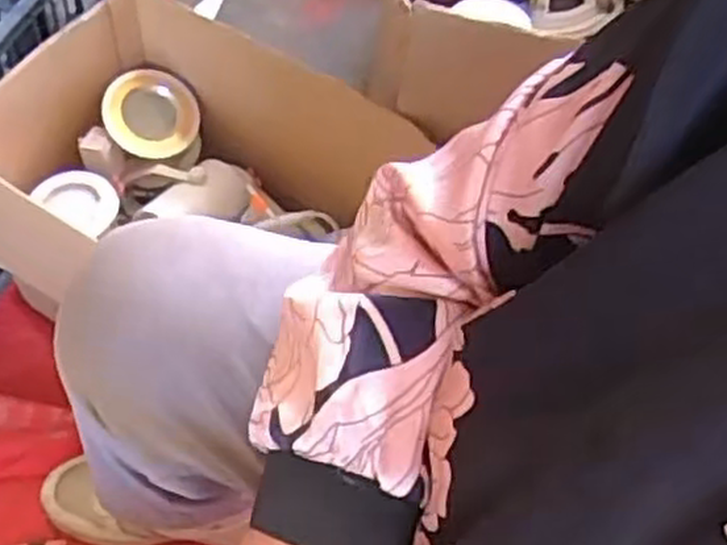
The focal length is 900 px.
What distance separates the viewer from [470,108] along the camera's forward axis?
744mm

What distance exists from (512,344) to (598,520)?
6.8 cm

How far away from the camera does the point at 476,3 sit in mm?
1074

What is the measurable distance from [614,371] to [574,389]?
1.6 cm

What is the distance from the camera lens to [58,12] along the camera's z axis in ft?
3.11

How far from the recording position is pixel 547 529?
0.26 meters

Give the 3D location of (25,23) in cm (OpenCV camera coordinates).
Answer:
(-33.6, -24.8, 87.6)

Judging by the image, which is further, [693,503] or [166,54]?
[166,54]

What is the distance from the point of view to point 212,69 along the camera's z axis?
0.91 metres

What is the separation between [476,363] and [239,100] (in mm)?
666

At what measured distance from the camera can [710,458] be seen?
22.0cm

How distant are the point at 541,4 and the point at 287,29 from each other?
0.36 metres

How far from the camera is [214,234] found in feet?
1.51

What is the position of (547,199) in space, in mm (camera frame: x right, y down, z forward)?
(62, -25, 318)

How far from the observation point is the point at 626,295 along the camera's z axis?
0.25 metres

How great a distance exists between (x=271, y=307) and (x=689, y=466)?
0.863 ft

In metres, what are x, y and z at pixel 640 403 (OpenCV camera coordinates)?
(0.071, 0.034, 0.239)

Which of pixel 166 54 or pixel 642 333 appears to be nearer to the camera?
pixel 642 333

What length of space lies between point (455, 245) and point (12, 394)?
68.5cm

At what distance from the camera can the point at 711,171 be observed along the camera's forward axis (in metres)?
0.23
